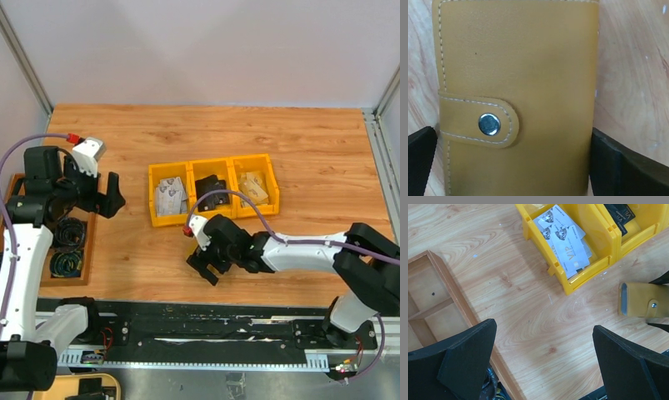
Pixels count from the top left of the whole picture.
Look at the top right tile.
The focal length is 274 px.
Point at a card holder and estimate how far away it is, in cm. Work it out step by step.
Position in the image: (521, 74)
Edge pixels: (439, 111), (593, 110)
Size in the image = √((593 − 439)² + (111 − 110)²) = 154 px
Real size ≈ 6.7 cm
Depth = focal length × real size ÷ size in the image = 274 × 6.7 ÷ 154 = 11.9 cm
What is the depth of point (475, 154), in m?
0.120
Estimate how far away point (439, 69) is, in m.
0.114
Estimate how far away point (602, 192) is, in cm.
12.0
